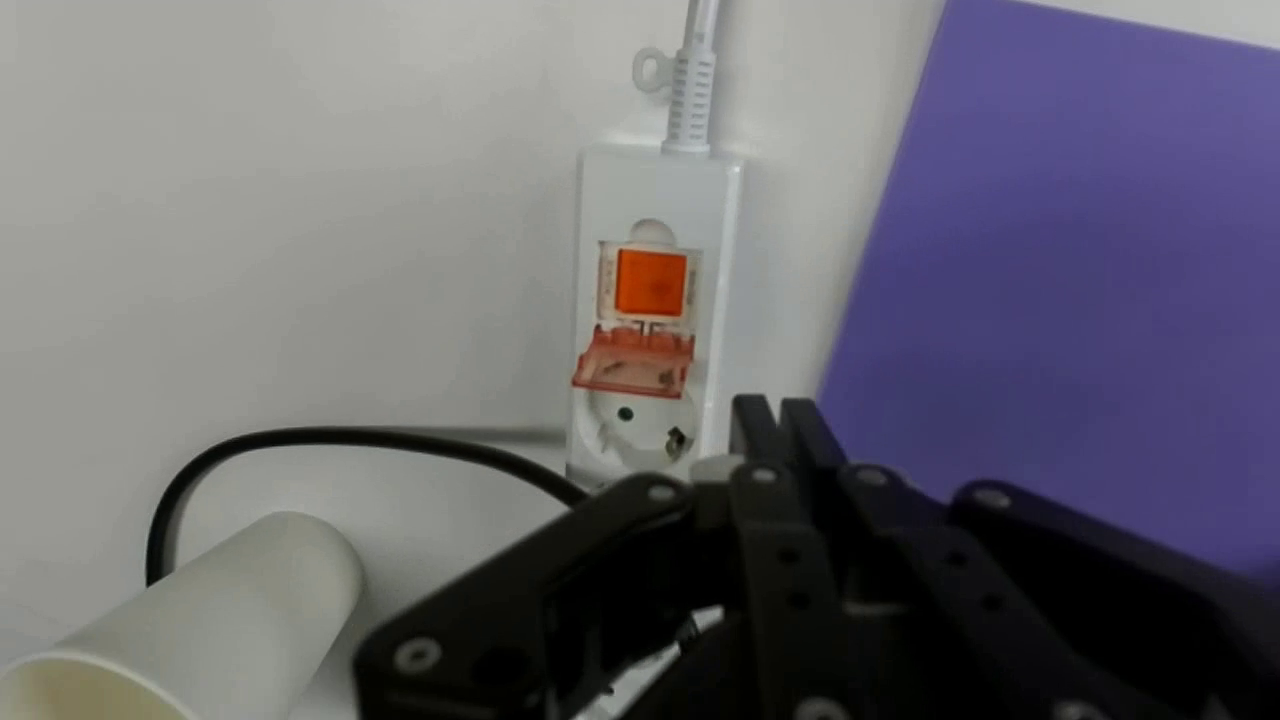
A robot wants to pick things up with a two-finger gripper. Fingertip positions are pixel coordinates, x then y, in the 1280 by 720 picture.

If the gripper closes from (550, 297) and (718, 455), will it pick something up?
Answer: Yes

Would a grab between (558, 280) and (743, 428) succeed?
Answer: Yes

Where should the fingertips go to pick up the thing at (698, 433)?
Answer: [[550, 365], [653, 469]]

